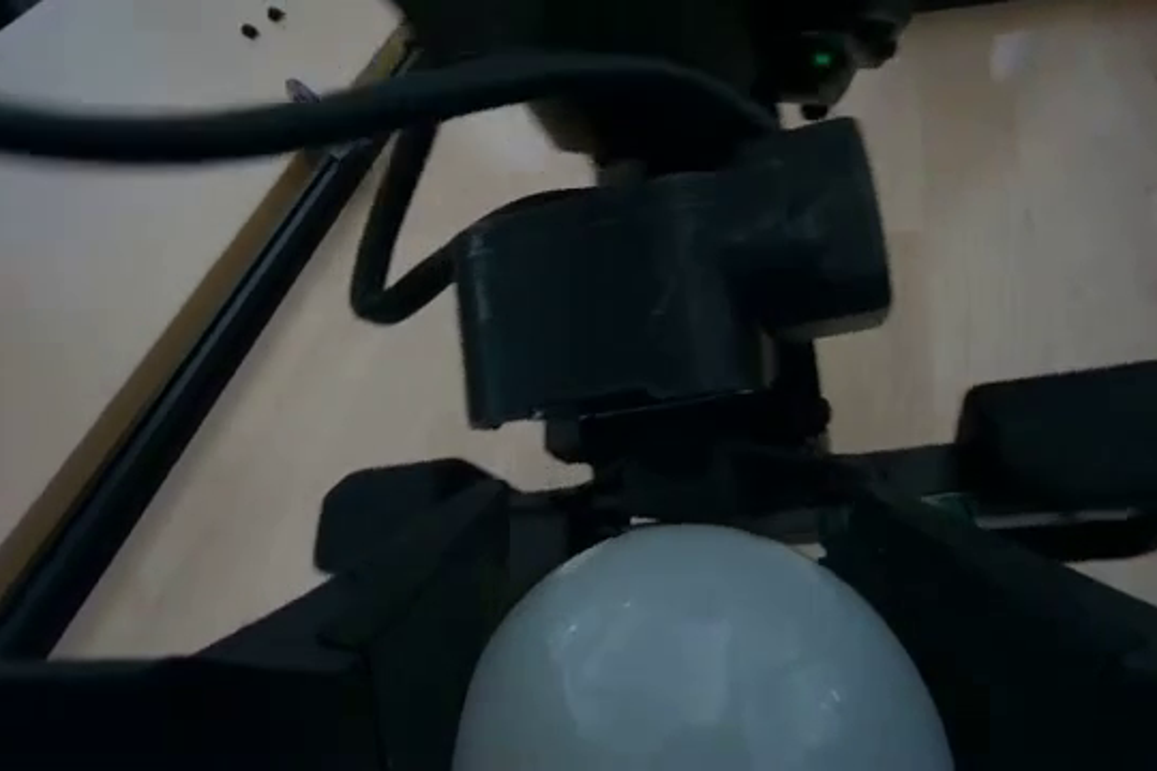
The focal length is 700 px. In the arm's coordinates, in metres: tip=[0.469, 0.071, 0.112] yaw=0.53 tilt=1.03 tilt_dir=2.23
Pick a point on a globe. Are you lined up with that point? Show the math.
Globe: at (699, 656)
Spot straight below the gripper: (743, 700)
Offset right in the image ≈ 0.004 m
Offset up in the image ≈ -0.031 m (measured parallel to the ground, though from here the point appears above the landing spot)
Image right, in the arm's axes = (cos(yaw), sin(yaw)) = (cos(0.53), sin(0.53)) = (0.863, 0.506)
Image up, in the arm's axes = (-sin(yaw), cos(yaw)) = (-0.506, 0.863)
Move = offset right × image right + offset up × image up = 0.004 × (0.863, 0.506) + (-0.031) × (-0.506, 0.863) = (0.019, -0.025) m
Target = tip + move = (0.469, 0.071) + (0.019, -0.025) = (0.488, 0.046) m
Distance to move = √(0.019² + (-0.025)²) = 0.031 m
Lined up (within 0.02 m)? 0.031 ≥ 0.02, so no
